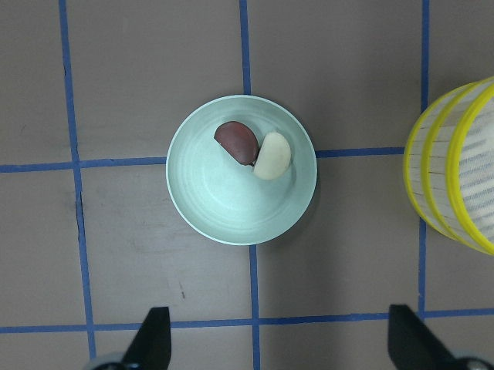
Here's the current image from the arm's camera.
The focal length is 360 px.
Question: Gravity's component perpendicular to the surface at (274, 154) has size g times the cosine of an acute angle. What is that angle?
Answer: roughly 7 deg

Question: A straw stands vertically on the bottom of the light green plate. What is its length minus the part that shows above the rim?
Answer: roughly 24 mm

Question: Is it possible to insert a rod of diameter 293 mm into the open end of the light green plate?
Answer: no

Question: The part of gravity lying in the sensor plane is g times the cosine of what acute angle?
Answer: roughly 84 deg

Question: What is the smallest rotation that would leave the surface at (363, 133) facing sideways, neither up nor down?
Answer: roughly 90 deg

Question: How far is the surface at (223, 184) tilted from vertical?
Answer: roughly 89 deg

